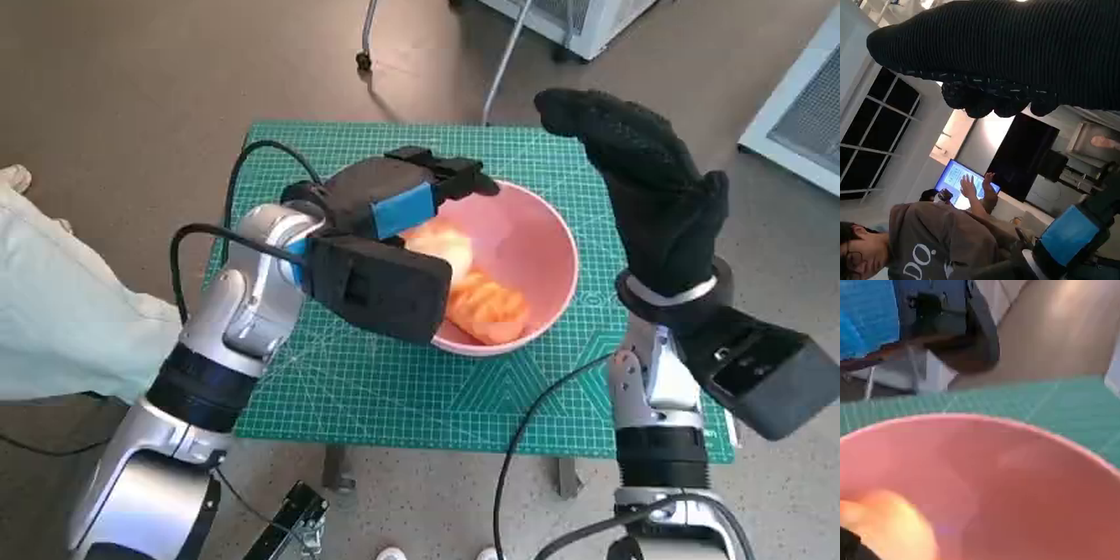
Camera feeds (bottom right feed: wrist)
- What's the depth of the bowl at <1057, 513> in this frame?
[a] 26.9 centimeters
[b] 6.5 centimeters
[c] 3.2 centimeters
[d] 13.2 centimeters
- a
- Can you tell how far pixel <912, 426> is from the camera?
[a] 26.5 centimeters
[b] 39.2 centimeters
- a
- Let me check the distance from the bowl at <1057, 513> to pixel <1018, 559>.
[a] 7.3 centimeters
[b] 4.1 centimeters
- b
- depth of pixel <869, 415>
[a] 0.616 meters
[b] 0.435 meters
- b
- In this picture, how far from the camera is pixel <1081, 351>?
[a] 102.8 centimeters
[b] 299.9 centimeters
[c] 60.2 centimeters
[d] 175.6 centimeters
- d
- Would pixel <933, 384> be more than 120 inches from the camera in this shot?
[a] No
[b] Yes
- a
